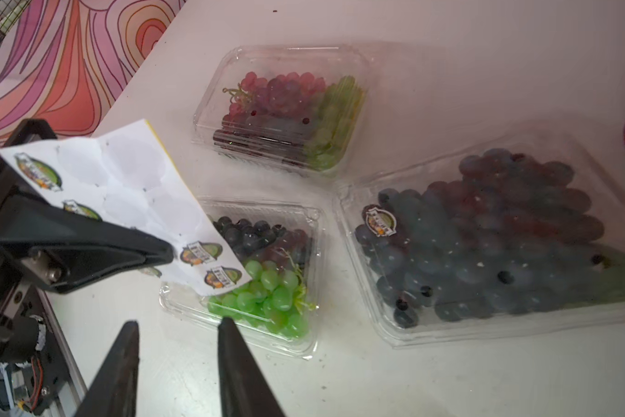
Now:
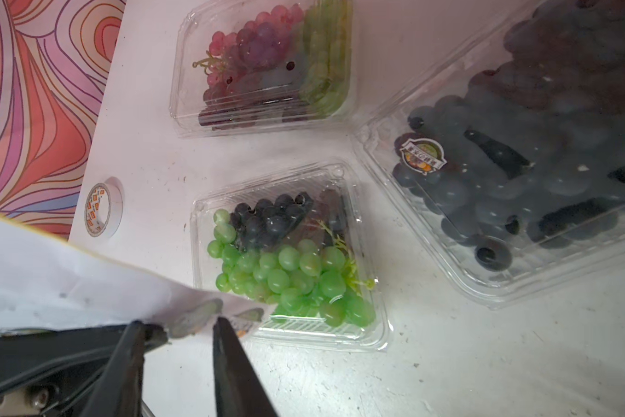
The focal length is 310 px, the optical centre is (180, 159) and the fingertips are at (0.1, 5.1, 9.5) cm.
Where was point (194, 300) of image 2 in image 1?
[210, 237]
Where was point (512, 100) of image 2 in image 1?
[452, 207]
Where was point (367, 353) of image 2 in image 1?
[292, 358]
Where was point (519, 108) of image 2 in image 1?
[455, 214]
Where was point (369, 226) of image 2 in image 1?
[324, 269]
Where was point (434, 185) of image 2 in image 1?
[381, 249]
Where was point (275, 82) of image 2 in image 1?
[288, 128]
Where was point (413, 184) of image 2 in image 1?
[367, 243]
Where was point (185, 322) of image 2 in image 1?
[194, 251]
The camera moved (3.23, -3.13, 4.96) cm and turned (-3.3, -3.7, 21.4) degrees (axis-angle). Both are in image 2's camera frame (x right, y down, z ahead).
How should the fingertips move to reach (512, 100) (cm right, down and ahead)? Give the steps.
Match in image 1: (452, 207)
Lens distortion: small
Corrected for the turn = (452, 207) rotated by (3.3, 3.7, -21.4) degrees = (485, 79)
Disparity in x = 485 − 512 = -27 px
Pixels from centre = 485 − 180 = 305 px
Depth = (focal length × move right − pixels from centre × move ahead) ÷ disparity = (310 × 3.23 − 305 × 4.96) ÷ (-27) = (1001.3 − 1512.8) ÷ (-27) = -511.5 ÷ (-27) = 18.9 cm
Right of the camera ≈ 20.4 cm
Down from the camera ≈ -3.4 cm
From the fingertips = (right, down, depth) − fingertips = (20.4, -3.4, 18.9) − (0.1, 5.1, 9.5) = (20.3, -8.5, 9.4) cm
Would the fingertips close on that exact spot? no
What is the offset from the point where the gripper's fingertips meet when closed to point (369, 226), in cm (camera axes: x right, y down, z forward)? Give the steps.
Match in image 1: (324, 269)
Lens distortion: small, but non-square pixels can throw off triangulation
Estimated depth ≈ 28.0 cm
Right of the camera ≈ 17.1 cm
Down from the camera ≈ 5.7 cm
From the fingertips = (right, down, depth) − fingertips = (17.1, 5.7, 28.0) − (0.1, 5.1, 9.5) = (17.0, 0.6, 18.5) cm
Would the fingertips close on that exact spot? no
